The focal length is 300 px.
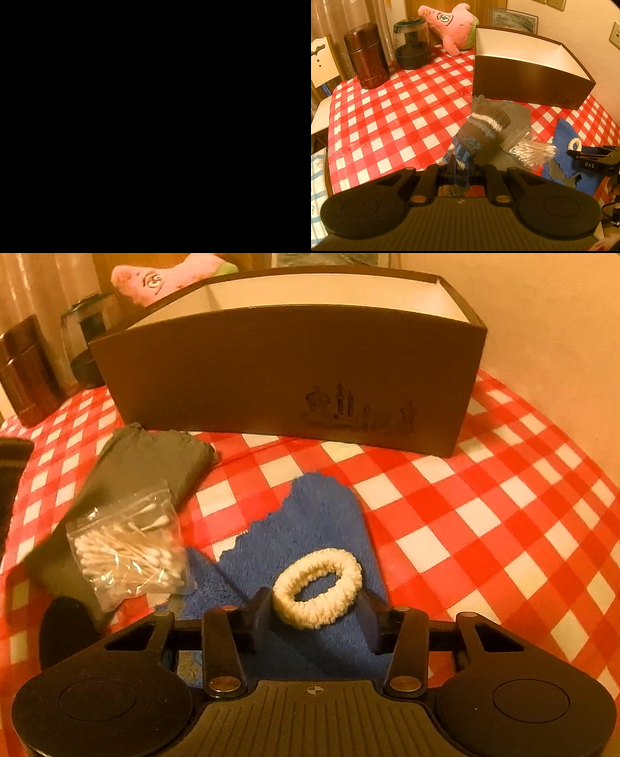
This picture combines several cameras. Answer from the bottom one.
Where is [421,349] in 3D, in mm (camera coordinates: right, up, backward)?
(72, 103, -173)

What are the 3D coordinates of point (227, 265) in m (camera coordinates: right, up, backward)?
(-0.144, 0.417, -0.399)

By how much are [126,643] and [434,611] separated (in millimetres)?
156

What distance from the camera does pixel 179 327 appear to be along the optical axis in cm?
19.4

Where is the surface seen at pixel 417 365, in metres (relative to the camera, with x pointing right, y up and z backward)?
(0.071, 0.095, -0.183)

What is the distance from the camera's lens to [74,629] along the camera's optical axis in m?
0.142

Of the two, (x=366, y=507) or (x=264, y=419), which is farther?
(x=264, y=419)

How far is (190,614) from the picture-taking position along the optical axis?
0.156m

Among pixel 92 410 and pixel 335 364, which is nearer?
pixel 335 364

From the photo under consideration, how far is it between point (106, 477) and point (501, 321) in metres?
0.488

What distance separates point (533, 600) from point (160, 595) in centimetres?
24.4

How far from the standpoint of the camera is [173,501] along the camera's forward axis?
0.214 meters

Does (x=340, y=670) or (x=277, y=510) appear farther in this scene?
(x=277, y=510)

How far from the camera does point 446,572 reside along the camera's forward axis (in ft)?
0.576

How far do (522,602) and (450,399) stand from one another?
0.485ft

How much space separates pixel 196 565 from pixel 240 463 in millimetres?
102

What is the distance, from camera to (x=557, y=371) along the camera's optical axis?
0.242 metres

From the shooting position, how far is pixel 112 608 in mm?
167

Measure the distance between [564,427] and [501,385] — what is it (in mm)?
100

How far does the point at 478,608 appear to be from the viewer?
0.519 feet

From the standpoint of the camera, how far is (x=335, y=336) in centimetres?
18.2

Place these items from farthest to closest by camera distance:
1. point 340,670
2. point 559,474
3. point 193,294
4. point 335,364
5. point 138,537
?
1. point 193,294
2. point 559,474
3. point 335,364
4. point 138,537
5. point 340,670

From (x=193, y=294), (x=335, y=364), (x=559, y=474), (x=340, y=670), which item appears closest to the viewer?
(x=340, y=670)
